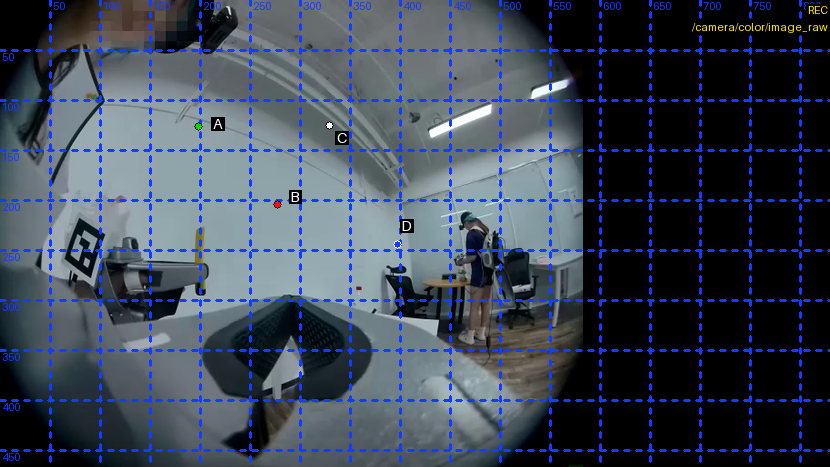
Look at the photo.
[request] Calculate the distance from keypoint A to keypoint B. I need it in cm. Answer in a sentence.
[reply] The distance from keypoint A to keypoint B is 90.4 centimetres.
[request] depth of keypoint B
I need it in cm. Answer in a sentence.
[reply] Looking through the camera, keypoint B is about 107.2 centimetres away.
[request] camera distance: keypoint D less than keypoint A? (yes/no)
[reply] No.
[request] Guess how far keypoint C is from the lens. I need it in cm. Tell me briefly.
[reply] The camera depth at keypoint C is 193.5 centimetres.
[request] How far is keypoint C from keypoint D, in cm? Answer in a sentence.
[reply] distance from keypoint C to keypoint D is roughly 262.4 centimetres
